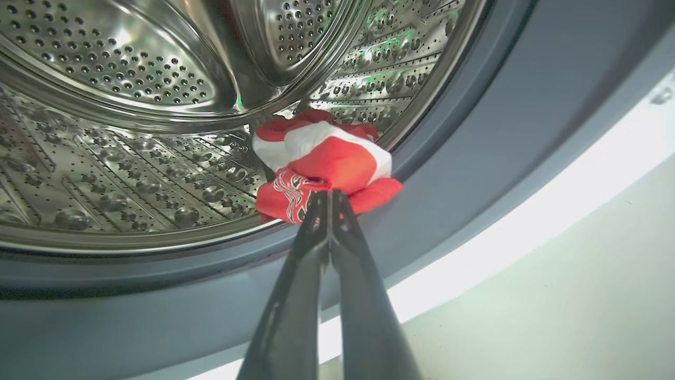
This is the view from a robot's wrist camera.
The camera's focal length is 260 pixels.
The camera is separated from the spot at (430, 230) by one hundred seventy-nine millimetres.
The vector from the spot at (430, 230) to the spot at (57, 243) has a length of two hundred thirty-one millimetres.
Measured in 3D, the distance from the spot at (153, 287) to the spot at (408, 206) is one hundred eighty-five millimetres.
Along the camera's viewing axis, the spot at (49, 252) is one hundred thirty-nine millimetres out.
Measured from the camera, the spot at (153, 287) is one hundred sixty-six millimetres away.
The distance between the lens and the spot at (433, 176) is one hundred ninety-eight millimetres.
